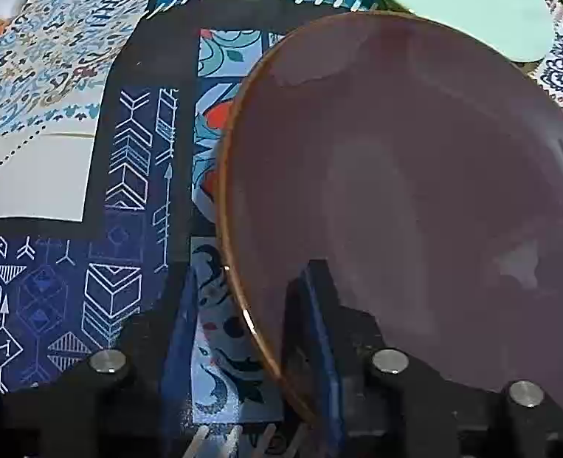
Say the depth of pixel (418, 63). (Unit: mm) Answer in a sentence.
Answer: I'd say 178 mm.
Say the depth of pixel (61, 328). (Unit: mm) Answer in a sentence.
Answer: I'd say 130 mm.
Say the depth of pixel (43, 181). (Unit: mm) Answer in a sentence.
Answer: I'd say 150 mm.
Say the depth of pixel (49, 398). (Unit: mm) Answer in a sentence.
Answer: I'd say 68 mm.
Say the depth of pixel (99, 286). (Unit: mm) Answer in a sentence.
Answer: I'd say 139 mm.
